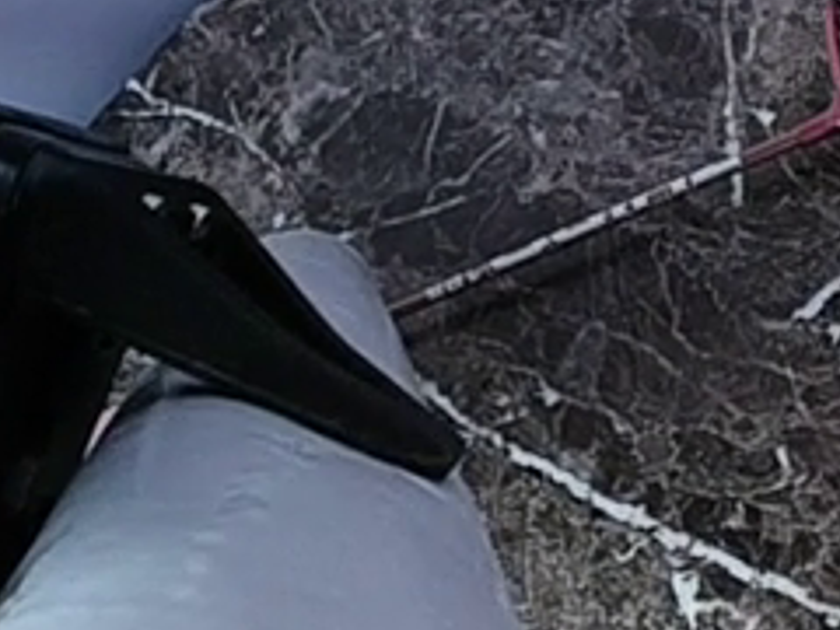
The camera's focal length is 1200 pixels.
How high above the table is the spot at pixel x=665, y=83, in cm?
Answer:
Its height is 0.0cm.
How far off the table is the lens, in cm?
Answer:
It's 37.3cm up.
